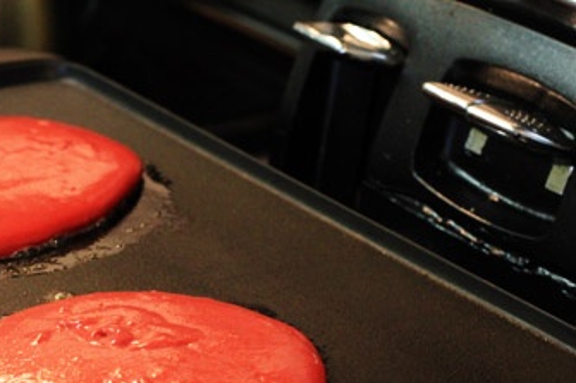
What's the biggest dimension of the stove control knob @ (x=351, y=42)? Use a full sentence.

The real-world length of the stove control knob @ (x=351, y=42) comes to approximately 4.3 cm.

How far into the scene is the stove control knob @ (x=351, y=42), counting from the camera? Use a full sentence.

In this image, the depth of the stove control knob @ (x=351, y=42) is roughly 81.7 cm.

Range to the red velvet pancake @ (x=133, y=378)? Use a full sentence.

The camera sees the red velvet pancake @ (x=133, y=378) at a depth of 70.3 cm.

